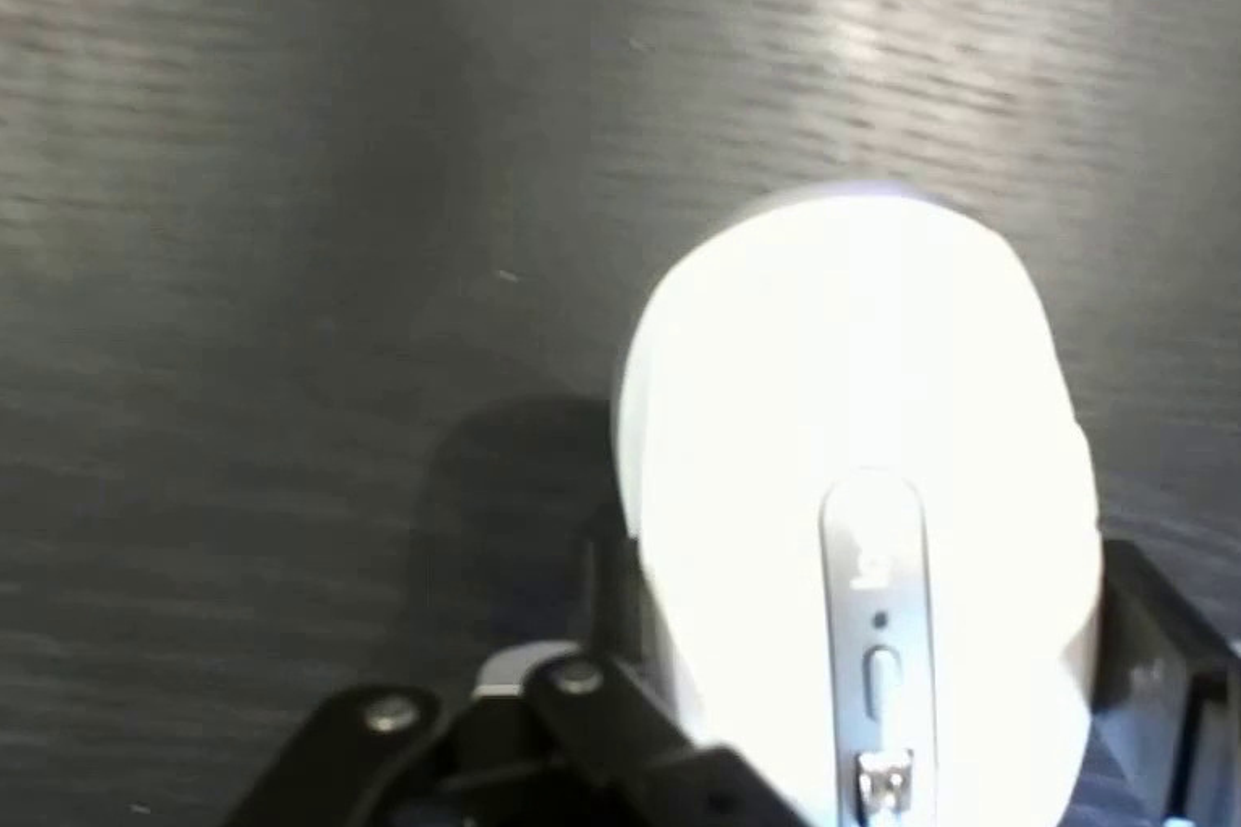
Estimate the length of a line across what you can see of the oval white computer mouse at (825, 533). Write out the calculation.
Actual size ≈ 6.0 cm
Edge pixels: (637, 548), (1096, 513)
Size in pixels = √((1096 - 637)² + (548 - 513)²) = 460 px
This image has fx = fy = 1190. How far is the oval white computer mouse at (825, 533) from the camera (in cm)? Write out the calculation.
Distance = focal length × actual size / size in pixels = 1190 × 6.0 / 460 = 15.5 cm
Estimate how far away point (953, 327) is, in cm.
15.7
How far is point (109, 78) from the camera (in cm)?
22.5
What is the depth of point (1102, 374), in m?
0.255
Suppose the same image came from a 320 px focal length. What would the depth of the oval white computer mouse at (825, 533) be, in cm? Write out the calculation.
Distance = focal length × actual size / size in pixels = 320 × 6.0 / 460 = 4.2 cm
